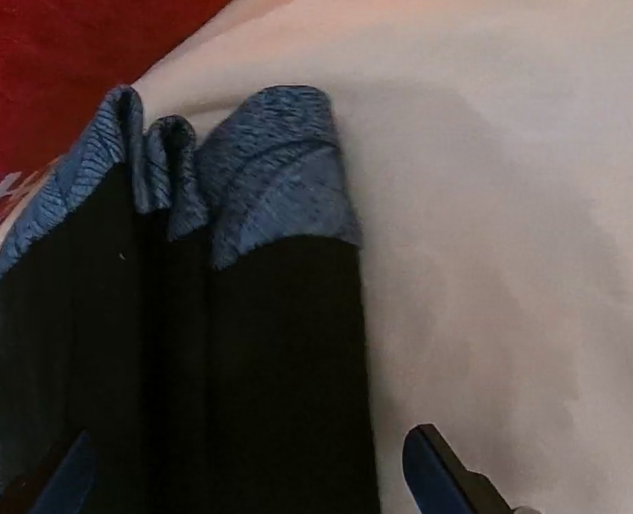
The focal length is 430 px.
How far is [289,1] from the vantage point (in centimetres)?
15.4

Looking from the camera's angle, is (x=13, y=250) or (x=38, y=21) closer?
(x=38, y=21)

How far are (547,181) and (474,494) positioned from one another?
8.6cm

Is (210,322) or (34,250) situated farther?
(34,250)

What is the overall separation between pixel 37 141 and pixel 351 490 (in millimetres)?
251

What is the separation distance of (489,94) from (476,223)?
0.04 meters

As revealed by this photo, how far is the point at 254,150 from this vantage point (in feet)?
0.41

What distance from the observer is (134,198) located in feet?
0.42

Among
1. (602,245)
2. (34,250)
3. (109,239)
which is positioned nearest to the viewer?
(602,245)

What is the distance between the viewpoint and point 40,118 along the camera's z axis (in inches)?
7.65

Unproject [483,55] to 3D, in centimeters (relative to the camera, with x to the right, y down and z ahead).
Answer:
(5.6, -6.7, 12.1)

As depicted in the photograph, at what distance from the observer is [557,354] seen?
10.4 centimetres

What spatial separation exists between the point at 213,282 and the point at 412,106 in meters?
0.09

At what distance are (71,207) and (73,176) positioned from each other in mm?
12

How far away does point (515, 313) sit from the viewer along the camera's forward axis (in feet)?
0.37

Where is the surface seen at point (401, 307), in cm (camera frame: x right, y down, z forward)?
(2.7, 1.5, 13.2)

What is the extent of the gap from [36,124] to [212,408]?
0.649ft

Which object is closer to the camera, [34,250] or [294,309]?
[294,309]

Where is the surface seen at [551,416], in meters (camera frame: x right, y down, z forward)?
(0.069, 0.042, 0.101)

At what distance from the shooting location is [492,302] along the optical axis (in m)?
0.12

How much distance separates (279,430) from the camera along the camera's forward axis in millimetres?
105

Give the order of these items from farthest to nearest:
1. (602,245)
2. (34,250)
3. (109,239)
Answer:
(34,250), (109,239), (602,245)

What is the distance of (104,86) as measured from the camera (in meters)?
0.19
